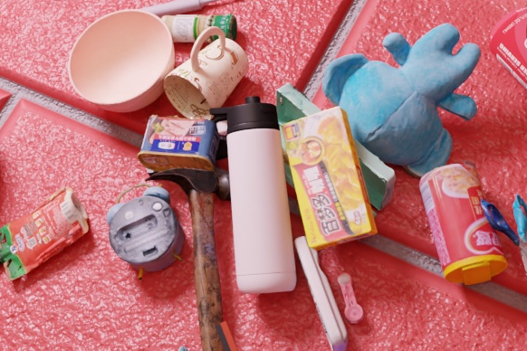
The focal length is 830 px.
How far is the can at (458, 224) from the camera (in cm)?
92.5
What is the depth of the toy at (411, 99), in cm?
99.6
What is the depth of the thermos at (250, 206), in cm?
98.7
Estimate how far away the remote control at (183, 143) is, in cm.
109.6
